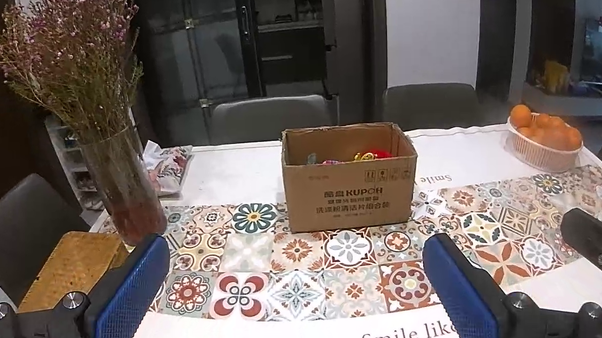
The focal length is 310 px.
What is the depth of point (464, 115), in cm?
92.9
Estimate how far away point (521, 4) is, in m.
2.125
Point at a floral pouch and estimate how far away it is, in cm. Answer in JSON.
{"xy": [172, 169], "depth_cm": 73.6}
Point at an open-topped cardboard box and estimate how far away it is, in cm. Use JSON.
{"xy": [350, 189], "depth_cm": 51.8}
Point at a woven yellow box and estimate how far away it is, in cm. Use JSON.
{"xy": [72, 269], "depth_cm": 38.3}
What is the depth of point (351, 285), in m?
0.453
